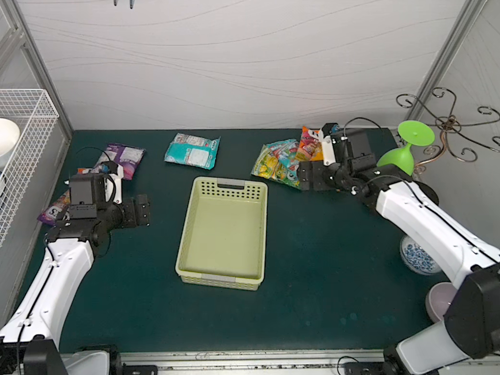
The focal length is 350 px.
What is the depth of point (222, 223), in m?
1.032
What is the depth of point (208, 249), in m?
0.952
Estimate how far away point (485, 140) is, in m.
0.776
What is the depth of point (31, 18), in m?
0.946
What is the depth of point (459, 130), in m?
0.809
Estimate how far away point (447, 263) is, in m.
0.491
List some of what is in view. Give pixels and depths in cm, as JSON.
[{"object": "teal mint candy bag", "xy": [201, 152], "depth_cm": 115.6}, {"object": "metal glass holder stand", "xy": [451, 127], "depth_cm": 81.7}]
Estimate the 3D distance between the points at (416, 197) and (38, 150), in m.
0.729
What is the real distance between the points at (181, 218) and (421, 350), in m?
0.580
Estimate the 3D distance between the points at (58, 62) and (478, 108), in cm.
113.5
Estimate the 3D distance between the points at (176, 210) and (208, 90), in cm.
42.0
